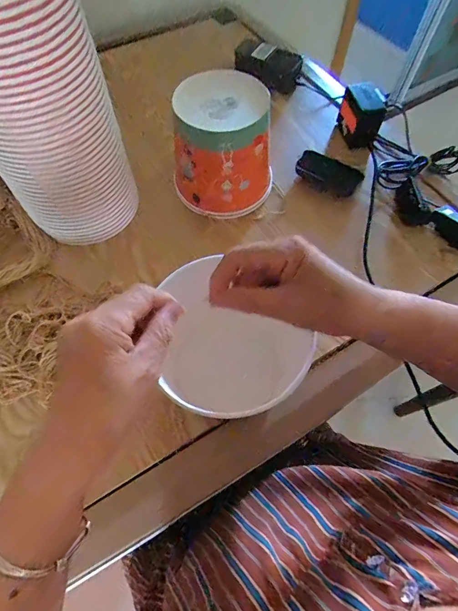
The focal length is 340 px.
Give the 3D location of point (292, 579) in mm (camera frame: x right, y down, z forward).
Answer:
(46, 199, 250)

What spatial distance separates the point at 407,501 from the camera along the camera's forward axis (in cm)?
27.7

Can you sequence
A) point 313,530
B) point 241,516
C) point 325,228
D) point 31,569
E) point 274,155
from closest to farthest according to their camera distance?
point 31,569
point 313,530
point 241,516
point 325,228
point 274,155

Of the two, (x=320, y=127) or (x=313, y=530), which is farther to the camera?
(x=320, y=127)

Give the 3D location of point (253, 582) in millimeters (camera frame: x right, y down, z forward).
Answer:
(19, 212, 264)

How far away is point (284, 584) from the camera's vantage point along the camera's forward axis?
247mm

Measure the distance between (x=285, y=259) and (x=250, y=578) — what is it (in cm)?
24.9

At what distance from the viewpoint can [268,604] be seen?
0.772ft

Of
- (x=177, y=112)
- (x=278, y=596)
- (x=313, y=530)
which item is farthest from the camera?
(x=177, y=112)

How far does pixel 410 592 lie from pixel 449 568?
0.097 feet

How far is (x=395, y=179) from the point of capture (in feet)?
1.91

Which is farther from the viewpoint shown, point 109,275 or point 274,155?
point 274,155

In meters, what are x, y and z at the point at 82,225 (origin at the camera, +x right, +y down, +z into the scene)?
(-0.215, -0.118, 0.506)

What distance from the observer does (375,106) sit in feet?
2.00

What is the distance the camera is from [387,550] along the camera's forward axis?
24.0cm

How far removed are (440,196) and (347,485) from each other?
513 mm

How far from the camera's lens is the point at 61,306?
0.46 metres

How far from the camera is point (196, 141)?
1.507 ft

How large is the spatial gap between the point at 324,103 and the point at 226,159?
0.35 metres

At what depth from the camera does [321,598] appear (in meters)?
0.22

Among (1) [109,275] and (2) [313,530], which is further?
(1) [109,275]

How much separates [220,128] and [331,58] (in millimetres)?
1339

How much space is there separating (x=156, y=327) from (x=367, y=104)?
617mm
